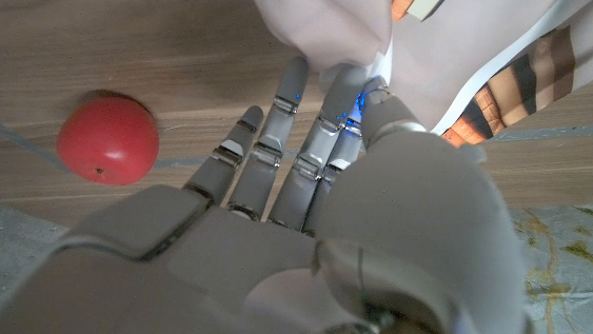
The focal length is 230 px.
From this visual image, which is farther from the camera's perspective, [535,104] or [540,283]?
[540,283]

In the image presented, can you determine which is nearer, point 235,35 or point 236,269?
point 236,269

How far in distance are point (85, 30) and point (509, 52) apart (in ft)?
1.04

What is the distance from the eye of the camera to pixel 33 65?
20.0 centimetres

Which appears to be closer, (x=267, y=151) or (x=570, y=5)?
(x=267, y=151)

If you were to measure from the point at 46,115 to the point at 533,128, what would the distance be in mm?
552

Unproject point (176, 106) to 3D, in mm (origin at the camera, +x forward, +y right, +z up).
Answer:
(243, -124, 57)

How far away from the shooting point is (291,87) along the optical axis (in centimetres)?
13.2

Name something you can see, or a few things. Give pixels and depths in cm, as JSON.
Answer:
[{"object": "ball", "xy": [109, 140], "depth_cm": 20.2}]

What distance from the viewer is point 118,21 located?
173 mm

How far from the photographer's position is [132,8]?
0.543 ft

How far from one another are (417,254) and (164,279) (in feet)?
0.18

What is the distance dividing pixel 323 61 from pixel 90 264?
0.411ft

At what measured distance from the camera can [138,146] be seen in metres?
0.22

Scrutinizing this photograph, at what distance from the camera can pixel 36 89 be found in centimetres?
22.0

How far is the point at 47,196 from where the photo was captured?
400mm

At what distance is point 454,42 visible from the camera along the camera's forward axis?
17.1 cm

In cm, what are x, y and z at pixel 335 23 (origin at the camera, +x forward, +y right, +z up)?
(11.6, 1.9, 6.6)
